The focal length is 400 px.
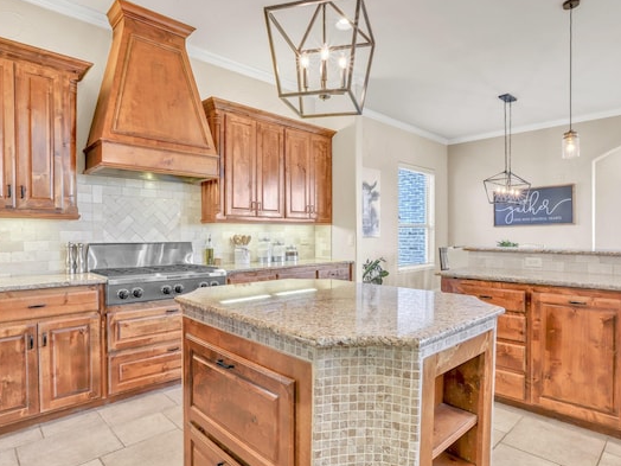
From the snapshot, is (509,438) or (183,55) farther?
(183,55)

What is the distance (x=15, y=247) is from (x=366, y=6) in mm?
3246

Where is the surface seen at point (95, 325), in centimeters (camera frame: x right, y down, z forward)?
(-152, 65, 284)

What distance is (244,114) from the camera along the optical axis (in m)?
4.00

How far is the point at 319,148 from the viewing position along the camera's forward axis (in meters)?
4.77

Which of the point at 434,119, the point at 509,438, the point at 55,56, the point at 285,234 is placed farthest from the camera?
the point at 434,119

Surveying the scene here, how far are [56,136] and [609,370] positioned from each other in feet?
13.4

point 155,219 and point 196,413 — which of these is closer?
point 196,413

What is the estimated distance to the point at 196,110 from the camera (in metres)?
3.47

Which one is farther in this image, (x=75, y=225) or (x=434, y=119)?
(x=434, y=119)

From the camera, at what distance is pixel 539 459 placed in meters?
2.19

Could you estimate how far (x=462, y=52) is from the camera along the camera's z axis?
3868 millimetres

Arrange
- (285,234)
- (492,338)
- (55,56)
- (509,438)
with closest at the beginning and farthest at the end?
(492,338), (509,438), (55,56), (285,234)

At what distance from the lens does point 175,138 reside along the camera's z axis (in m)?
3.32

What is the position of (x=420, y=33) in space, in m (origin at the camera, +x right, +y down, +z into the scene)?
(0.98, -1.77, 3.51)

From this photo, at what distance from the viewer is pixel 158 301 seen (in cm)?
312

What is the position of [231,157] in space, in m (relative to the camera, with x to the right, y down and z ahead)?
(-0.76, -0.74, 3.91)

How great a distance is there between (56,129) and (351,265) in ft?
10.1

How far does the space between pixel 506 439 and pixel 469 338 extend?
1.56 metres

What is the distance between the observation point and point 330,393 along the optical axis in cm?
114

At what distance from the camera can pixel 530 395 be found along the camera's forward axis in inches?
107

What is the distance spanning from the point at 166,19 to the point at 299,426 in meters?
3.30

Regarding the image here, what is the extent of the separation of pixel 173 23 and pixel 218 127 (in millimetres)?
907
